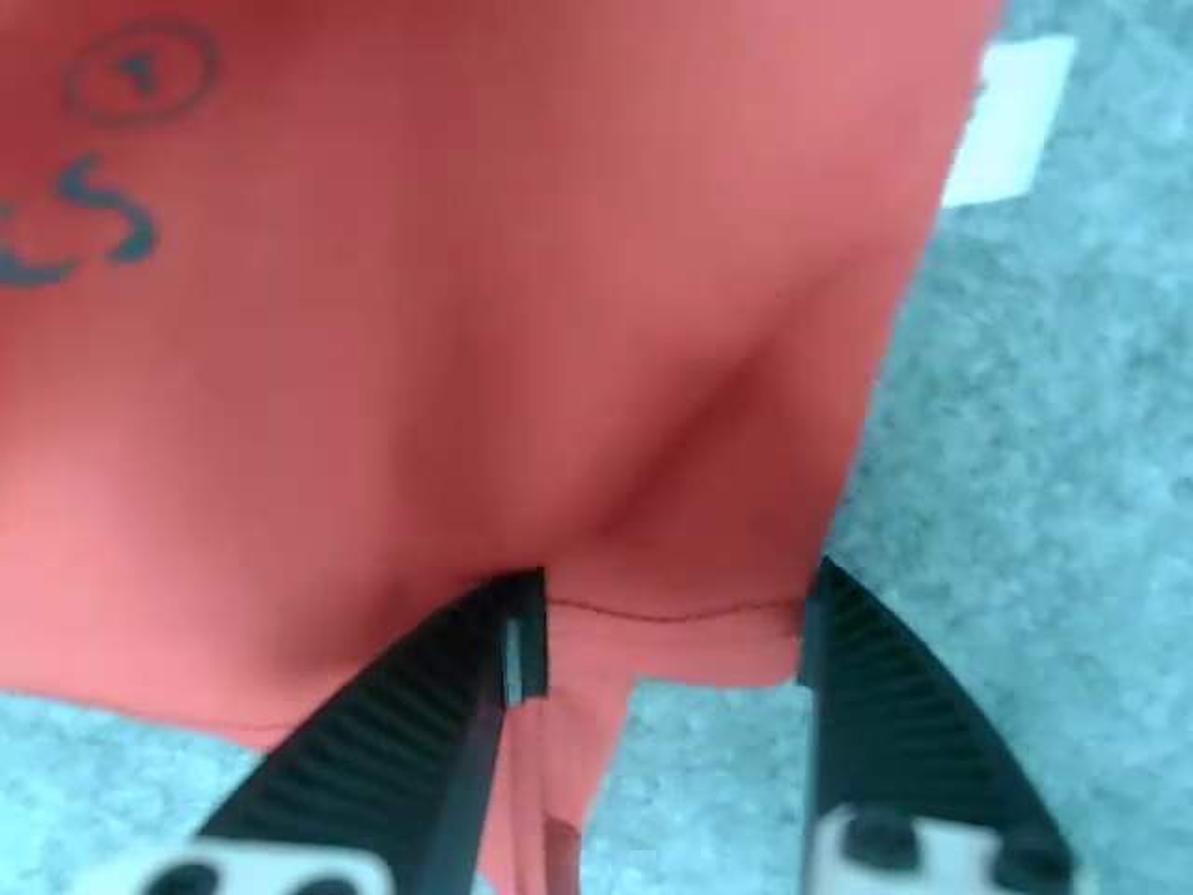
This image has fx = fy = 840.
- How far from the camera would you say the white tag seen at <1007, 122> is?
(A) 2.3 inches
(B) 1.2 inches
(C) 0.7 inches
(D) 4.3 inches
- (D) 4.3 inches
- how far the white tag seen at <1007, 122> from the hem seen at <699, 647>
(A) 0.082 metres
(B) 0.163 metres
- (A) 0.082 metres
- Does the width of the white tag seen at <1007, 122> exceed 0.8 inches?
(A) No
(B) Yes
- (A) No
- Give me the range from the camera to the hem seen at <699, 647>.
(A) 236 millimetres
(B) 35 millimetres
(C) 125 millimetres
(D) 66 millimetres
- (C) 125 millimetres
